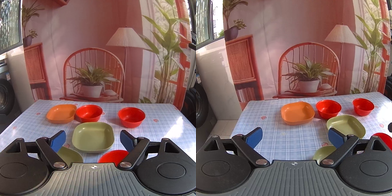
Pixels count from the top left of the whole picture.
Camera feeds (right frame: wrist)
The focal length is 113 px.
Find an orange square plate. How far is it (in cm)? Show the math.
Pixel: (297, 113)
Opposite edges: (281, 116), (314, 110)
Size in pixels = √((314 − 281)² + (116 − 110)²) = 34 px
Actual size ≈ 15.1 cm
Depth = focal length × actual size ÷ size in pixels = 113 × 15.1 ÷ 34 = 50.2 cm
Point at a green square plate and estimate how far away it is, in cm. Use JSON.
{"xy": [345, 124], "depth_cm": 44.1}
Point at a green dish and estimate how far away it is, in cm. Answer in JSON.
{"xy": [323, 152], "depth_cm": 31.6}
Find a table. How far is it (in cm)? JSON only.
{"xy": [272, 135], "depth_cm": 42.7}
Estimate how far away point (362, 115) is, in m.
0.463
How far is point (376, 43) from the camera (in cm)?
58.9
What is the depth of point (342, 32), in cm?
56.5
